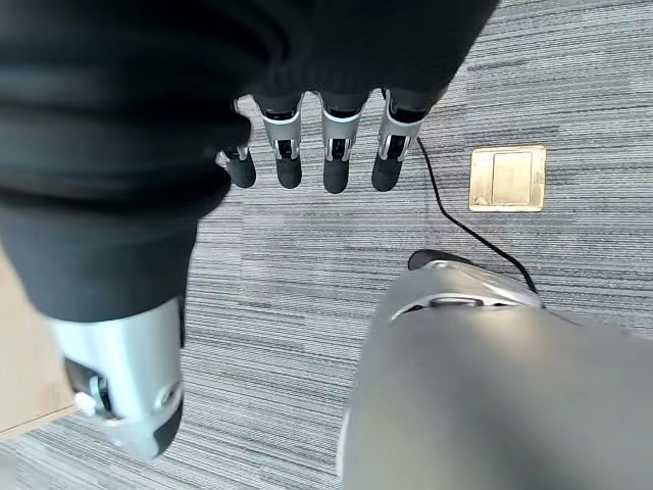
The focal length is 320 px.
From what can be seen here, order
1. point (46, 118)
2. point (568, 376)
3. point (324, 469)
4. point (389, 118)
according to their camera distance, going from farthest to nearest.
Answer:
point (324, 469) > point (389, 118) > point (568, 376) > point (46, 118)

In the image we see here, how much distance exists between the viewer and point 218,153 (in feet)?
0.20

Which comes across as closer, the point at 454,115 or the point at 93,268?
the point at 93,268

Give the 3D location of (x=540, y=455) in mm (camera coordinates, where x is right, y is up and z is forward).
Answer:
(51, -44, 71)

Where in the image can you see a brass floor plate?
(506, 179)

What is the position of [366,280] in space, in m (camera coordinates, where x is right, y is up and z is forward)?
(0.106, -0.037, 0.595)

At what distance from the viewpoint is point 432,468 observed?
77 mm

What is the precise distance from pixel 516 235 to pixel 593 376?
49.2 cm

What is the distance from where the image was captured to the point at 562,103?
498 mm

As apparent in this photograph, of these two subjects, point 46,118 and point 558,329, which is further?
point 558,329

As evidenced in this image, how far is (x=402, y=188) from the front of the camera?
0.57 metres

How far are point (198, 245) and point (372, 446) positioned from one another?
2.332 ft

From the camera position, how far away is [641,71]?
1.502ft

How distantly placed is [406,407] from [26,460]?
1430 mm

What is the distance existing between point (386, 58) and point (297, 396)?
2.193 ft

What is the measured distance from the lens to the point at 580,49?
1.593ft

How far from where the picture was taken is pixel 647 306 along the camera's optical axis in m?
0.47

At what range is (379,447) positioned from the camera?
0.305ft
